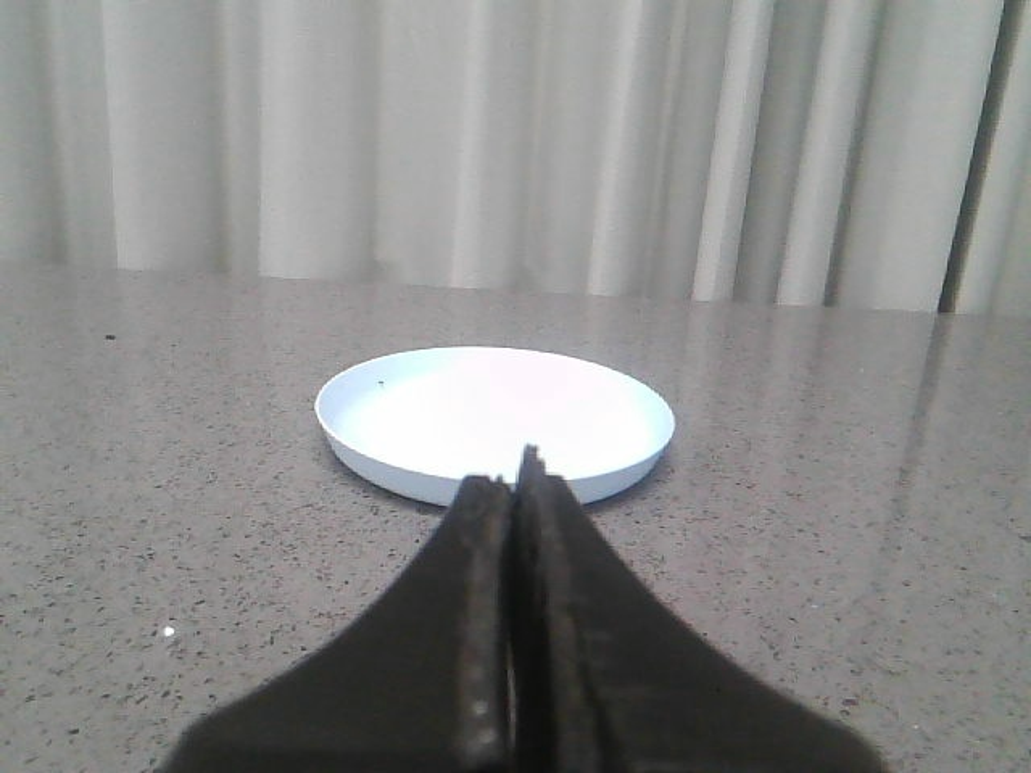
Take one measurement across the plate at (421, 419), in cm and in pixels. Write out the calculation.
Physical size ≈ 17.6 cm
Edge pixels: (323, 427), (674, 423)
Apparent size = sqrt((674 - 323)^2 + (427 - 423)^2) = 351 px
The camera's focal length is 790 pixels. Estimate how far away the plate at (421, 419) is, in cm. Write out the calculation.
Distance from the camera = focal length * physical size / apparent size = 790 * 17.6 / 351 = 39.6 cm
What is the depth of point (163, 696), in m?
0.229
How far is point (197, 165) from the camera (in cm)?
73.6
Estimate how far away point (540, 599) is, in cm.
9.0
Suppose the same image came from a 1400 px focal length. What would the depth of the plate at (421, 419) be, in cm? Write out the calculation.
Distance from the camera = focal length * physical size / apparent size = 1400 * 17.6 / 351 = 70.2 cm
